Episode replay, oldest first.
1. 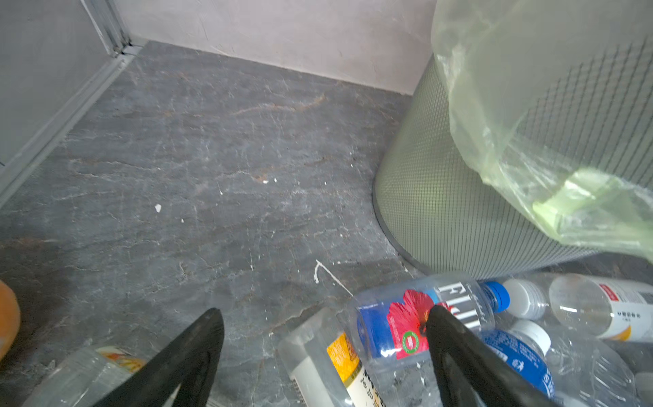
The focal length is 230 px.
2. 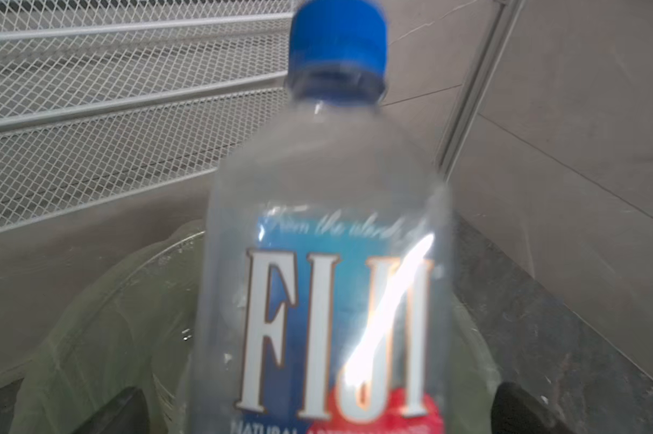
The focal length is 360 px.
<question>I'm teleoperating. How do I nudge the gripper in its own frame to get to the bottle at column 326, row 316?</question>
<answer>right 0.1 centimetres, up 3.4 centimetres and back 0.4 centimetres</answer>
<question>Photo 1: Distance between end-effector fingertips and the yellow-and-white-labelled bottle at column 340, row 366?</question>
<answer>11.9 centimetres</answer>
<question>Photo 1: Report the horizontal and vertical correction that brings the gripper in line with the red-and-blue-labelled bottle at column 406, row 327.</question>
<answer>right 6.9 centimetres and down 9.7 centimetres</answer>
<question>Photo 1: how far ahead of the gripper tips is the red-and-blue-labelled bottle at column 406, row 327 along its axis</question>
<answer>6.5 centimetres</answer>
